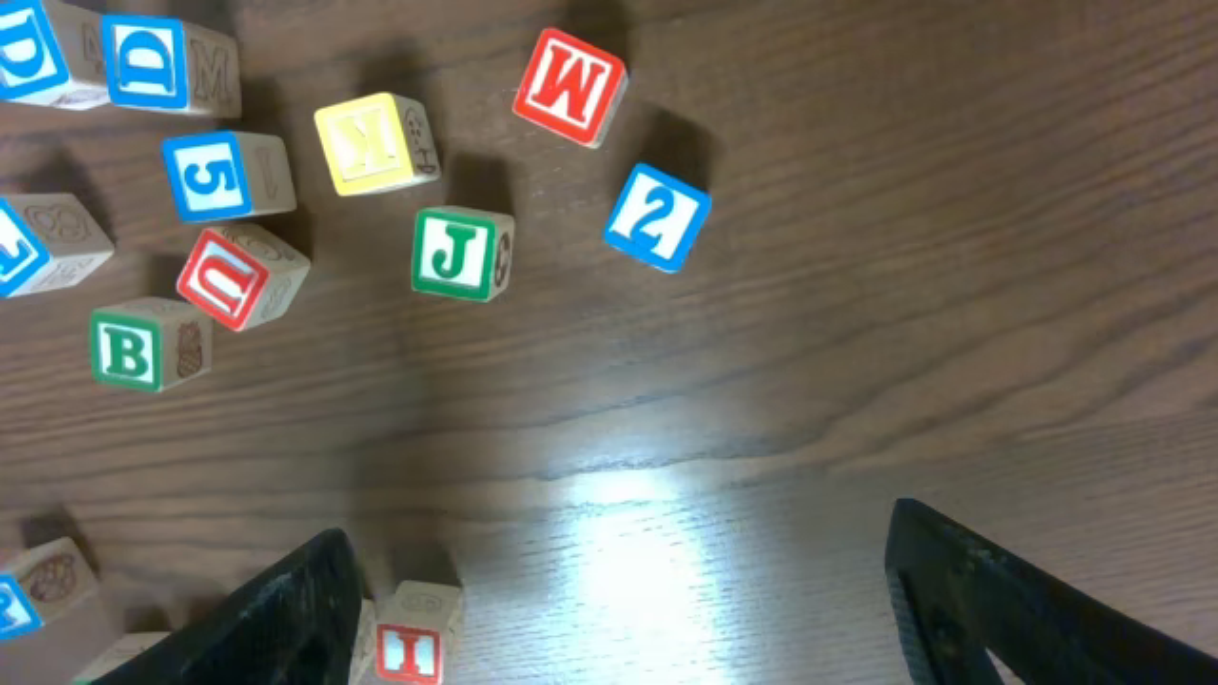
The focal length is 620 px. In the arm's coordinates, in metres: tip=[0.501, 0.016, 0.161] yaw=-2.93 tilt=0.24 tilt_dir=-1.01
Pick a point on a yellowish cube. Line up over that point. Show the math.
Yellowish cube: pixel (373, 130)
Spot straight below the gripper: (640, 344)
Offset right in the picture: about -0.093 m
Offset up in the picture: about 0.081 m
Picture right, in the arm's axes = (cos(yaw), sin(yaw)) = (cos(-2.93), sin(-2.93)) = (-0.978, -0.210)
Picture up, in the arm's axes = (-sin(yaw), cos(yaw)) = (0.210, -0.978)
Move = offset right * picture right + offset up * picture up = -0.093 * (-0.978, -0.210) + 0.081 * (0.210, -0.978) = (0.108, -0.060) m
Target = tip + move = (0.501, 0.016) + (0.108, -0.060) = (0.609, -0.044) m
Distance to move = sqrt(0.108^2 + (-0.060)^2) = 0.124 m
Lined up before moving (within 0.02 m)? 0.124 >= 0.02, so no
